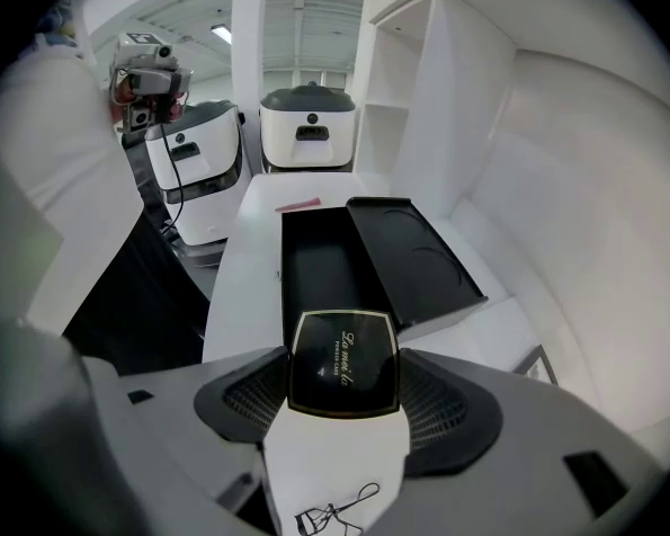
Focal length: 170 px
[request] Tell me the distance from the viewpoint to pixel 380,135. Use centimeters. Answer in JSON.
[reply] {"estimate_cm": 46.6}
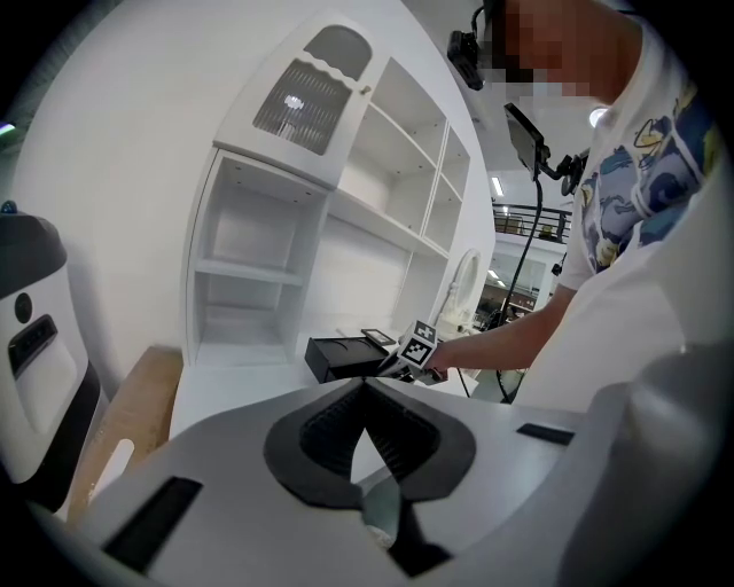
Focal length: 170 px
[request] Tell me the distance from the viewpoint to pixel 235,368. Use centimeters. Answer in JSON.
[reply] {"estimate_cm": 36.7}
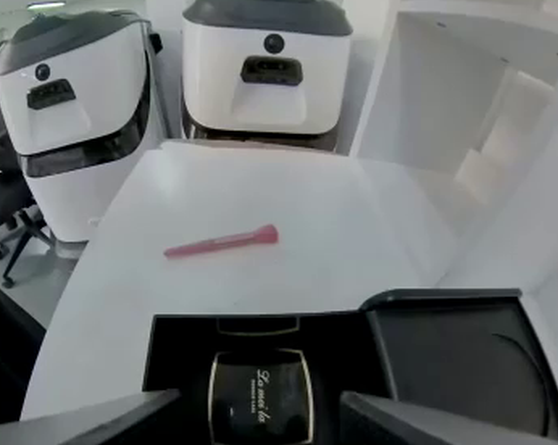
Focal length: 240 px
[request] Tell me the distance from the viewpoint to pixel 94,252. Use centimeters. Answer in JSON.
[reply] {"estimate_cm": 21.9}
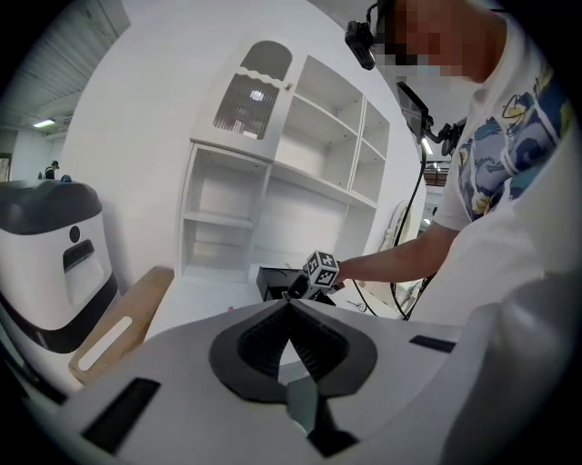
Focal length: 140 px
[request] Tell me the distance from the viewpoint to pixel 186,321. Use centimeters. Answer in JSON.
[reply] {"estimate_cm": 28.3}
